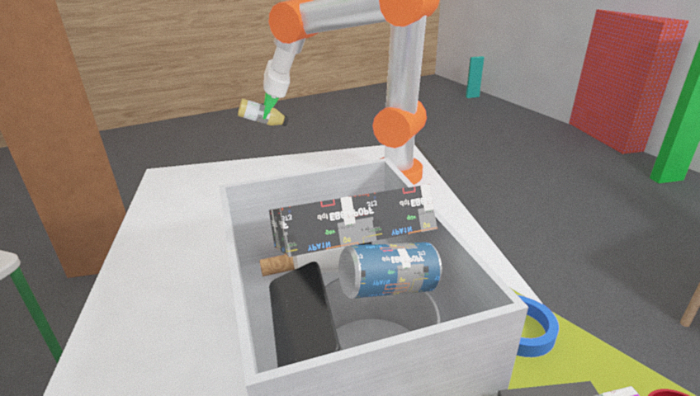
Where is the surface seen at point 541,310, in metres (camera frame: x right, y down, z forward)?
(0.291, 0.171, 0.666)

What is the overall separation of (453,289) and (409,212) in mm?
131

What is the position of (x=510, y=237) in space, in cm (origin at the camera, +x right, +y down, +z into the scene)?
(73.2, 17.9, 200.6)

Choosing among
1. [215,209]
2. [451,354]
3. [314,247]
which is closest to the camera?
[451,354]

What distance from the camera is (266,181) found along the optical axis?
0.740 meters

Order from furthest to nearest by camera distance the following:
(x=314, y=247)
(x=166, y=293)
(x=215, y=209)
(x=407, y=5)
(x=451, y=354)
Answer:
(x=215, y=209) > (x=407, y=5) > (x=166, y=293) > (x=314, y=247) > (x=451, y=354)

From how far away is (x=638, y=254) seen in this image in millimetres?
1877

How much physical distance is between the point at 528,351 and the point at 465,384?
0.160m

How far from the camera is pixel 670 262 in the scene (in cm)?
182.6

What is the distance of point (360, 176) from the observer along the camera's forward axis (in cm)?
79.2

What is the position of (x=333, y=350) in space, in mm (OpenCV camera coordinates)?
(-19, 167, 481)

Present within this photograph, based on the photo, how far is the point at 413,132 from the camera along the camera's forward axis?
0.997 meters

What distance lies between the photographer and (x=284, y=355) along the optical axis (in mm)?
502

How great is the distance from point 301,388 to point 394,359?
0.096 metres

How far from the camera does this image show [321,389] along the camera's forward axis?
43.2 centimetres

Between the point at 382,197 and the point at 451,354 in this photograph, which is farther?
the point at 382,197

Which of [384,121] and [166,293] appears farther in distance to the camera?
[384,121]

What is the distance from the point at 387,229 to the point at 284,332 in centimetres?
18.2

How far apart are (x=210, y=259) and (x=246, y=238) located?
0.349 ft

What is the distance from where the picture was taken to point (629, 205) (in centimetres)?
222.0

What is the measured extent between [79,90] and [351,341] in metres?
1.362

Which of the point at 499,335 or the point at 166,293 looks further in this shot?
the point at 166,293

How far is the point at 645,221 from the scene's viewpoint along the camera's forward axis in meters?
2.090
